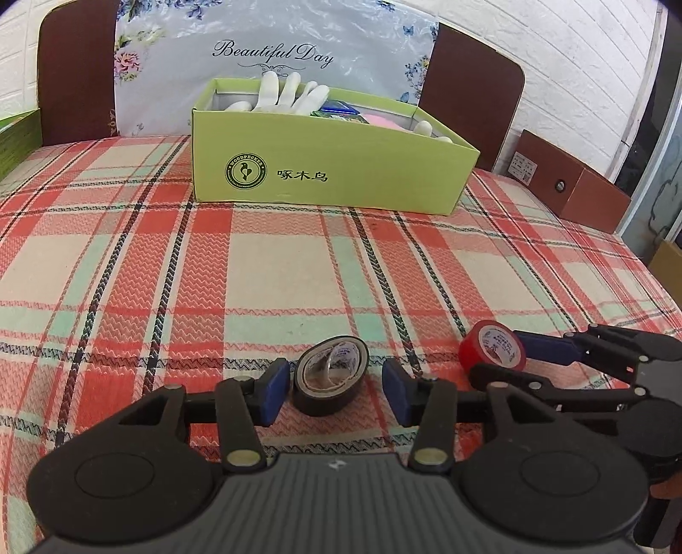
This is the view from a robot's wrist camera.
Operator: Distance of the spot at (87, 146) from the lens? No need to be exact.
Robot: 32 cm.
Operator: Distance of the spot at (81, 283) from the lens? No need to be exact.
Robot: 17 cm.
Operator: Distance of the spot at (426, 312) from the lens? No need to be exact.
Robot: 22 cm.
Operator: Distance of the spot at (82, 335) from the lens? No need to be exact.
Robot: 15 cm.
